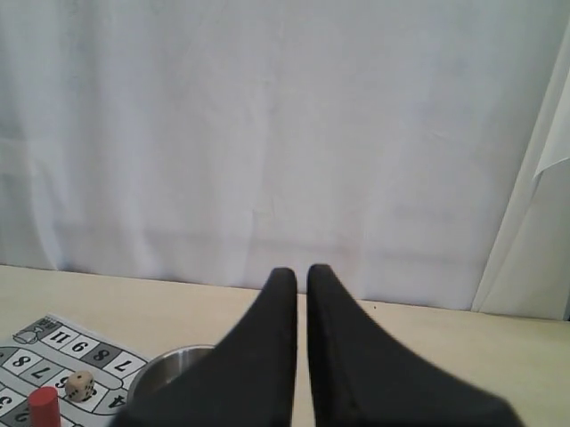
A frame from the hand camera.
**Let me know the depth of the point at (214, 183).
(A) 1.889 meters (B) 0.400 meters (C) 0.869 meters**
(C)

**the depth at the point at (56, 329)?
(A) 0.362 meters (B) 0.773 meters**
(B)

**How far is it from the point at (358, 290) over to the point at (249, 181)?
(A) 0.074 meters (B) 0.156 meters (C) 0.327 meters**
(C)

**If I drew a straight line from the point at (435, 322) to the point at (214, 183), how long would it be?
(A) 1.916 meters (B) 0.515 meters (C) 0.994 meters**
(B)

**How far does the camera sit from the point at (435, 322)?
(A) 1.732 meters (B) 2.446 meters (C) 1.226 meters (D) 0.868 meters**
(D)

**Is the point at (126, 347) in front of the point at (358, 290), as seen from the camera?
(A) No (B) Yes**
(B)

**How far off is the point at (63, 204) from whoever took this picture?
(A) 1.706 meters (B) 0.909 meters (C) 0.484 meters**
(B)

